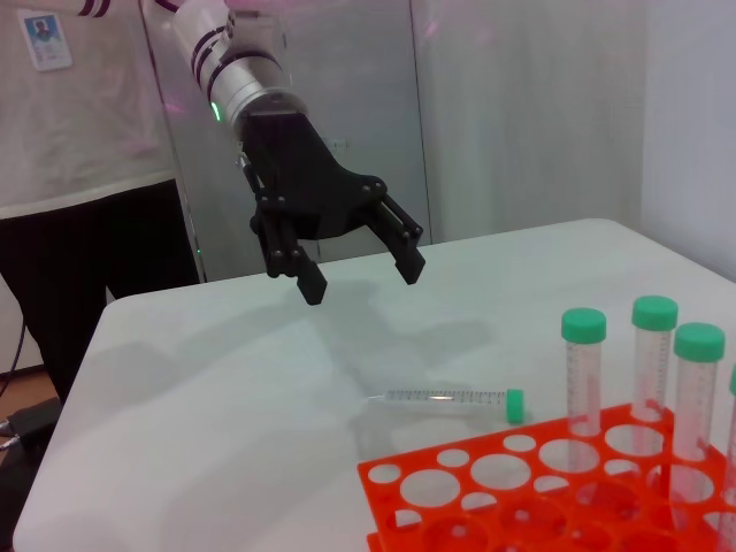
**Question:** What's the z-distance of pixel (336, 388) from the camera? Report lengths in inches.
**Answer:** 22.1

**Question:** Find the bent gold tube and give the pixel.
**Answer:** not found

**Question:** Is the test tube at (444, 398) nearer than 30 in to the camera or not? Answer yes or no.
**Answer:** yes

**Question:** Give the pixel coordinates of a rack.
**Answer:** (461, 484)

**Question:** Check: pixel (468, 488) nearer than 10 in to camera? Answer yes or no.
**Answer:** no

